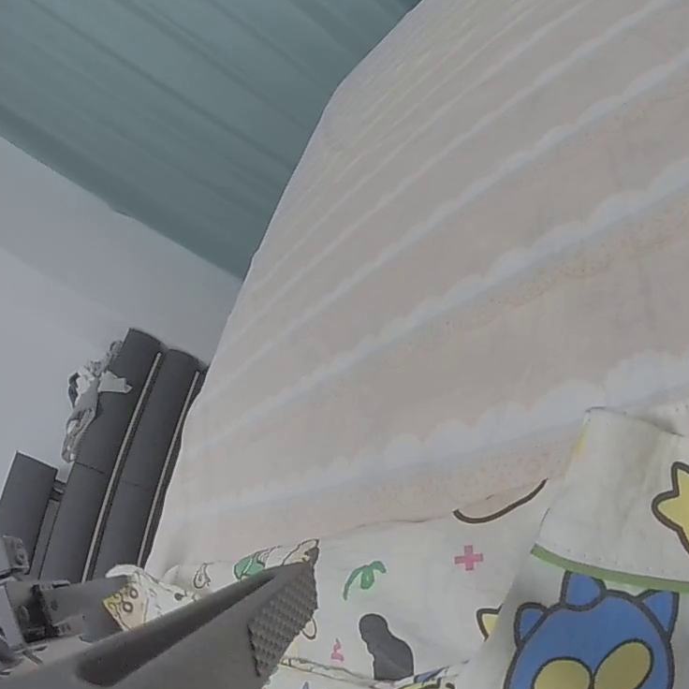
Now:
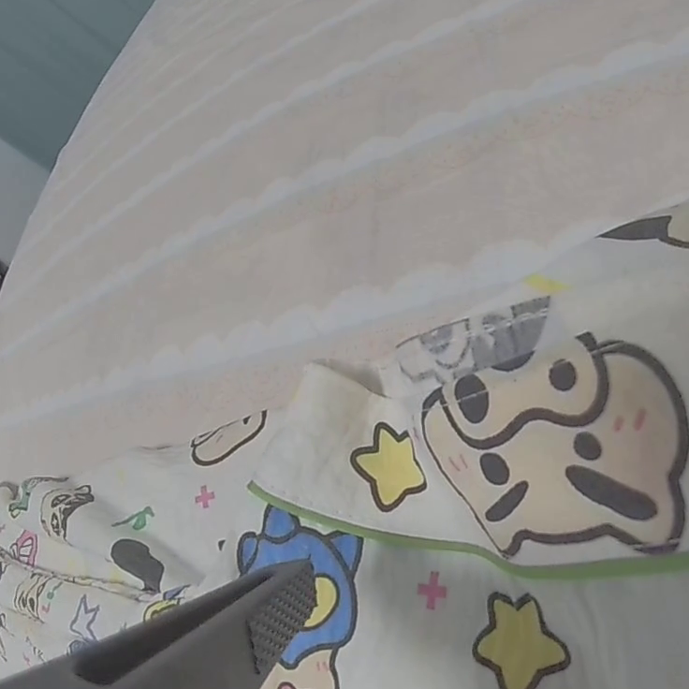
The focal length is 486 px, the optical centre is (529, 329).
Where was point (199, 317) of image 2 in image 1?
[438, 402]
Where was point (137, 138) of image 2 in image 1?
[333, 234]
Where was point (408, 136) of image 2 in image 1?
[658, 186]
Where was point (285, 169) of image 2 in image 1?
[514, 241]
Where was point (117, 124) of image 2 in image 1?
[309, 225]
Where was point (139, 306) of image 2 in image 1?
[361, 394]
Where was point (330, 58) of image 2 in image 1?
[535, 127]
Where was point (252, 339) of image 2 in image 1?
[510, 422]
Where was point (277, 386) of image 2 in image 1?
[552, 474]
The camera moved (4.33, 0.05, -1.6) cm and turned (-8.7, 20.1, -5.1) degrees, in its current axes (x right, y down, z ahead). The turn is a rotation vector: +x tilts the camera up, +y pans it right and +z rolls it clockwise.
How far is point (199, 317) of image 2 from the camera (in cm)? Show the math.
In image 1: (438, 402)
Lens distortion: too large to triangulate
Estimated depth: about 20.3 cm
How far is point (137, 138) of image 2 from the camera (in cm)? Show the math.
In image 1: (333, 234)
Lens distortion: too large to triangulate
Estimated depth: about 36.2 cm
